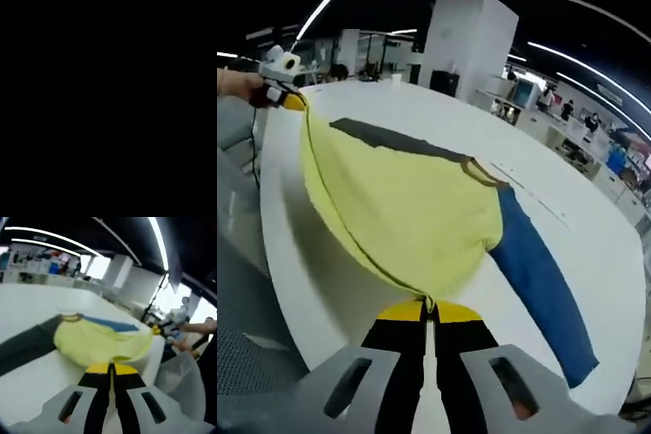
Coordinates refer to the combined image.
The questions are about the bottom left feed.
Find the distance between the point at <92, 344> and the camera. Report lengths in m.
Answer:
0.369 meters
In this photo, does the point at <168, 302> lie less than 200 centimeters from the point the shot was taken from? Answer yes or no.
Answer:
No
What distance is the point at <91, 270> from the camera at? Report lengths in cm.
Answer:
502.2 centimeters
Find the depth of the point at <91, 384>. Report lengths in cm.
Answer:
6.3 centimeters
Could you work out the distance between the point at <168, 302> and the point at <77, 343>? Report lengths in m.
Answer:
4.407 meters
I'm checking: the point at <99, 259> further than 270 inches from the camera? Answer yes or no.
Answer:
No
